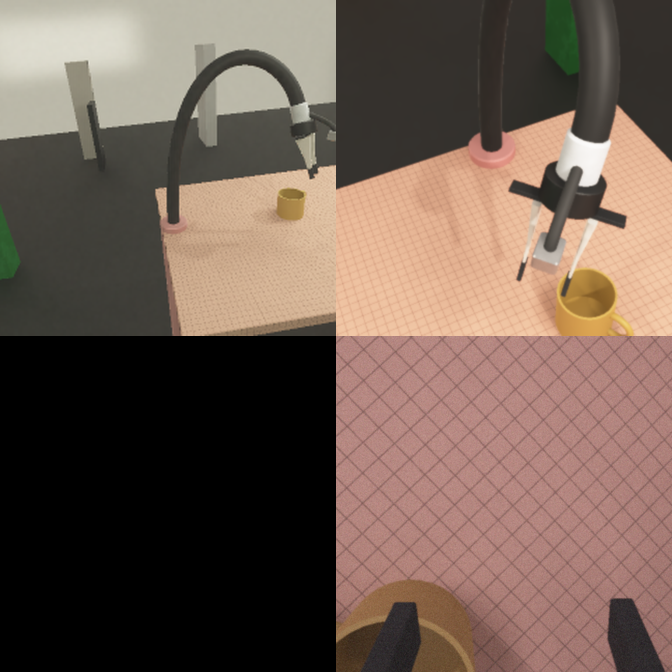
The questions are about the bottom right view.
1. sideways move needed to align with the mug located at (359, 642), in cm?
Left 10.3 cm.
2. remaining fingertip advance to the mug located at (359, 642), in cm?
12.6 cm.
